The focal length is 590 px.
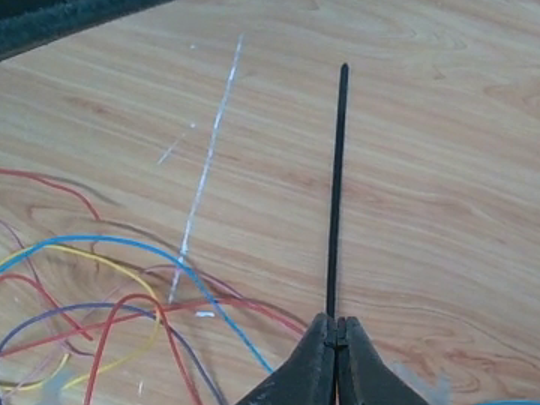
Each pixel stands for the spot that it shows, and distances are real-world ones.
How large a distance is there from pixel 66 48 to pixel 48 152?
6.8cm

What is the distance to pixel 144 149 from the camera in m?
0.340

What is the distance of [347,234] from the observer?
0.314m

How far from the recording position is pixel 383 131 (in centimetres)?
33.7

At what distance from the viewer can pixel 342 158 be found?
332 millimetres

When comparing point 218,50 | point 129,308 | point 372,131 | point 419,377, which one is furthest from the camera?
point 218,50

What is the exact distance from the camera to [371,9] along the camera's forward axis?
370 millimetres

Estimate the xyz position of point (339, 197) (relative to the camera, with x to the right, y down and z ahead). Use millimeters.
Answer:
(39, -3, 322)

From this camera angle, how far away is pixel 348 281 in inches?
11.96

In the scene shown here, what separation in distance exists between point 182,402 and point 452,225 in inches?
6.65

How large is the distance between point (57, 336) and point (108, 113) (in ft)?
0.425

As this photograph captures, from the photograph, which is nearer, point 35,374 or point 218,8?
point 35,374

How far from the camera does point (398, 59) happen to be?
1.167ft

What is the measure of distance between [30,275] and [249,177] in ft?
0.408

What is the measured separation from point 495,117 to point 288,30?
0.446 ft

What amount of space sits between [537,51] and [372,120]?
117mm

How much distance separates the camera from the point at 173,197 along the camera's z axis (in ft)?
1.075

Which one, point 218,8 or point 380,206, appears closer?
point 380,206

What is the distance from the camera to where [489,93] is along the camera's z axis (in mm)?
344

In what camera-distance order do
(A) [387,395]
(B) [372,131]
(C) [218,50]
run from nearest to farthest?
(A) [387,395] → (B) [372,131] → (C) [218,50]

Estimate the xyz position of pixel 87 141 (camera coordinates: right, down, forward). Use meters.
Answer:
(-0.101, -0.033, 0.343)

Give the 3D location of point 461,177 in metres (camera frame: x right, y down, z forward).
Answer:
(0.109, -0.014, 0.323)

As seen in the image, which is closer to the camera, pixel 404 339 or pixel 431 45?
pixel 404 339
